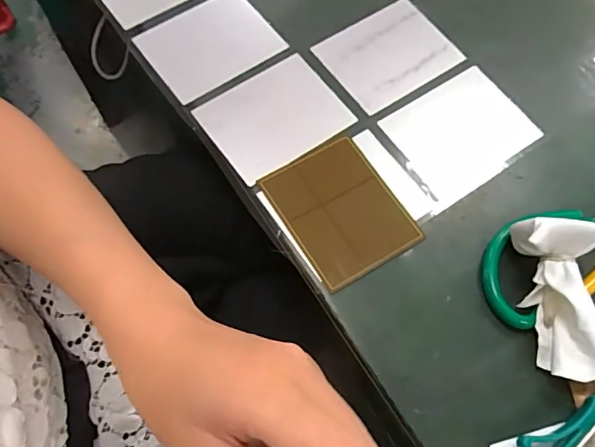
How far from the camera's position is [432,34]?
15.94 inches

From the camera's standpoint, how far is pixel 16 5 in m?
1.454

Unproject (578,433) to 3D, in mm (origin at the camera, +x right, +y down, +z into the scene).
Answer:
(161, 120, 256)

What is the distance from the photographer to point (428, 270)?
0.318m

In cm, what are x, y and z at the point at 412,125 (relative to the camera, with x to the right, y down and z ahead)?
(8.8, -7.3, 36.9)

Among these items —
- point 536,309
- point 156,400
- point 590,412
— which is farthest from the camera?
point 536,309

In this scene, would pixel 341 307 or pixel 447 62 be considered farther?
pixel 447 62

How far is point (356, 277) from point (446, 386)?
3.50 inches

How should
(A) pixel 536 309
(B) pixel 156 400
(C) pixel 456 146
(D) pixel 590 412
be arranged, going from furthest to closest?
(C) pixel 456 146 > (A) pixel 536 309 > (D) pixel 590 412 > (B) pixel 156 400

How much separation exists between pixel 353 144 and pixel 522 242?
0.137 metres

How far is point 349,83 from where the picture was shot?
0.381 meters

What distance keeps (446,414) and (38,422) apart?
24.1 centimetres

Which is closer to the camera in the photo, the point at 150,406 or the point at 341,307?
the point at 150,406

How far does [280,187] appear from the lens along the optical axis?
0.344m

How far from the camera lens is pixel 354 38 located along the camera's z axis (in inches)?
15.91

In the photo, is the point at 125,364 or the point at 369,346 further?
the point at 369,346

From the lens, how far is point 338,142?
0.362m

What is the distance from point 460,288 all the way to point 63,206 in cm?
24.6

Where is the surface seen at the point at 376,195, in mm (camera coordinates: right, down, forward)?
(56, -19, 340)

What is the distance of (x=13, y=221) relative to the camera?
26.1 cm

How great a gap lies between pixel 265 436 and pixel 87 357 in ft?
0.746

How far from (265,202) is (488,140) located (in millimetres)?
175

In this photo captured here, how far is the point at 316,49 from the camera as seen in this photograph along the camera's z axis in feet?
1.302
